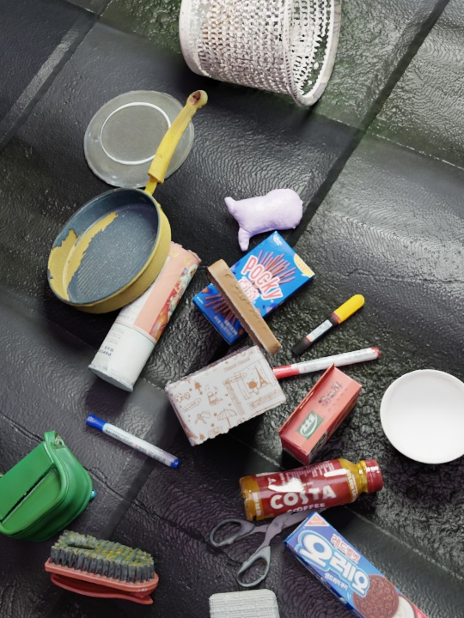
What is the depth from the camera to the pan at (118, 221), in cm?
113.2
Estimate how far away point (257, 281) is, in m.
1.109
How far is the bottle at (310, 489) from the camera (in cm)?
100.4
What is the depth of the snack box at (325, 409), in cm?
100.2
